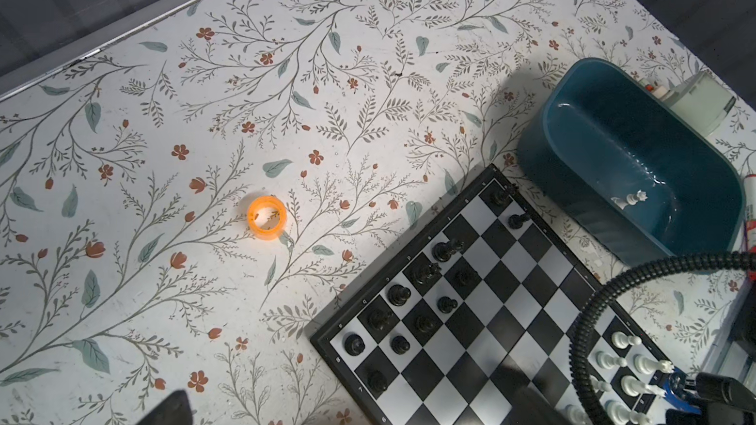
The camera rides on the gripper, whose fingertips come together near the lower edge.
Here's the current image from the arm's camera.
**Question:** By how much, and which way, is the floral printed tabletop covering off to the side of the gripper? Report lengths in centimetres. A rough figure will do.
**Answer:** left by 24

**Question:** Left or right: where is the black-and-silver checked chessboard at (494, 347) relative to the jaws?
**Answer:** right

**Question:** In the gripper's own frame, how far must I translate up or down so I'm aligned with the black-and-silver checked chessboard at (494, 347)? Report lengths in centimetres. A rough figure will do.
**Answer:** down by 16

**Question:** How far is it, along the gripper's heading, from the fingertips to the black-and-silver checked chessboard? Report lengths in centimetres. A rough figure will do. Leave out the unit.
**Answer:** 18

